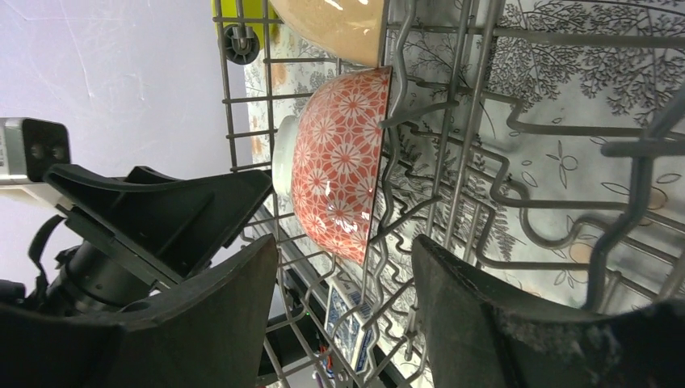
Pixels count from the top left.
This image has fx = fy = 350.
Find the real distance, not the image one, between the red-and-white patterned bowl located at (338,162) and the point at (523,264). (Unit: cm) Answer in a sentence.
The distance from the red-and-white patterned bowl located at (338,162) to the point at (523,264) is 11.2 cm.

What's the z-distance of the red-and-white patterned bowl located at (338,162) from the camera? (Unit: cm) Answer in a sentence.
Looking through the camera, the red-and-white patterned bowl located at (338,162) is about 15.6 cm away.

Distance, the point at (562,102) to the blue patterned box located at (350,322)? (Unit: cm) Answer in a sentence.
The segment joining the point at (562,102) and the blue patterned box located at (350,322) has a length of 27.3 cm.

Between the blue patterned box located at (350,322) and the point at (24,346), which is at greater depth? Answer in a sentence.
For the blue patterned box located at (350,322) versus the point at (24,346), the deeper object is the blue patterned box located at (350,322).

